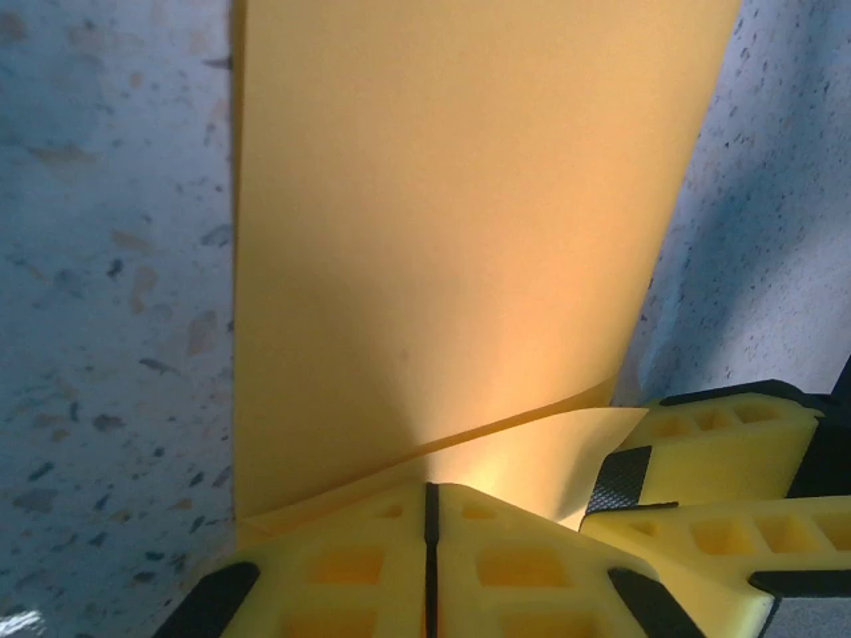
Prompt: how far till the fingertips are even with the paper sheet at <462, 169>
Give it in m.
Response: Roughly 0.008 m

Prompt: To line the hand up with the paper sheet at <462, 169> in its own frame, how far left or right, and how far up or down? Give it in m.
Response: 0.004 m right; 0.058 m up

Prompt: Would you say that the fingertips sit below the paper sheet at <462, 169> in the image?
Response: Yes

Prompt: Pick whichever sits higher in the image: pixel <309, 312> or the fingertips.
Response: Pixel <309, 312>

